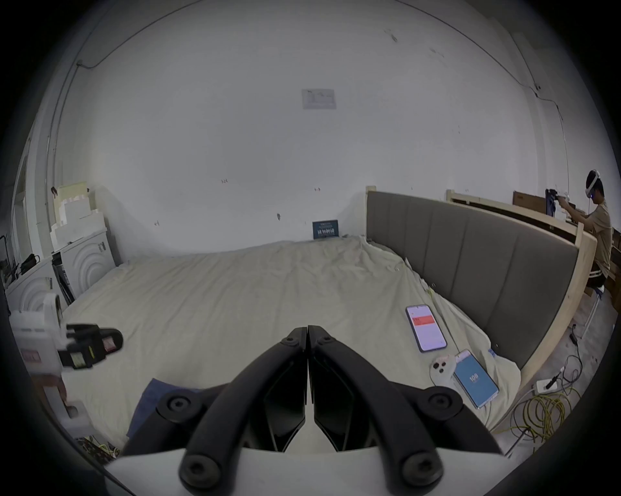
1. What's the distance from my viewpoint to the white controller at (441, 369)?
25.9 centimetres.
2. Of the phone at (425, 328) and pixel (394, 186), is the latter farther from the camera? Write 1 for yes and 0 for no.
1
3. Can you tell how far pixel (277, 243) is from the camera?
118.0 centimetres.
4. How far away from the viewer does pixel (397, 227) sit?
76.6 centimetres.
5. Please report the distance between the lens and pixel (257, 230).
120.1 centimetres.
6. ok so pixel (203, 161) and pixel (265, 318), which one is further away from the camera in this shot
Pixel (203, 161).
